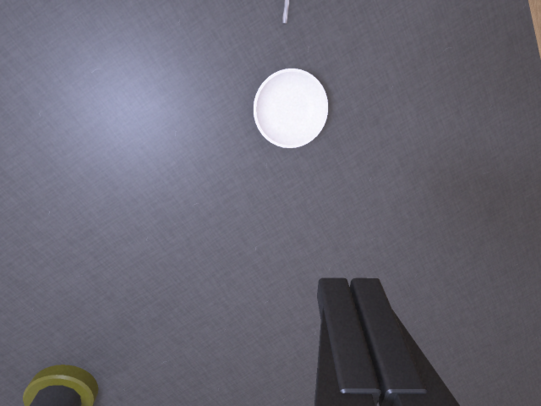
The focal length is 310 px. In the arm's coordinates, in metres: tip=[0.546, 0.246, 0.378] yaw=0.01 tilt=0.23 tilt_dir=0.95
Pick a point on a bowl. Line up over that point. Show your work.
Bowl: at (291, 108)
Going straight down, the gripper lands at: (257, 148)
Offset right in the image ~ 0.039 m
Offset up in the image ~ 0.046 m
Image right, in the arm's axes = (cos(yaw), sin(yaw)) = (cos(0.01), sin(0.01)) = (1.000, 0.010)
Image up, in the arm's axes = (-sin(yaw), cos(yaw)) = (-0.010, 1.000)
Move = offset right * image right + offset up * image up = 0.039 * (1.000, 0.010) + 0.046 * (-0.010, 1.000) = (0.039, 0.046) m
New position = tip + move = (0.546, 0.246) + (0.039, 0.046) = (0.585, 0.292) m
Distance to move = sqrt(0.039**2 + 0.046**2) = 0.060 m
Lined up before moving (within 0.02 m)? 0.060 >= 0.02, so no
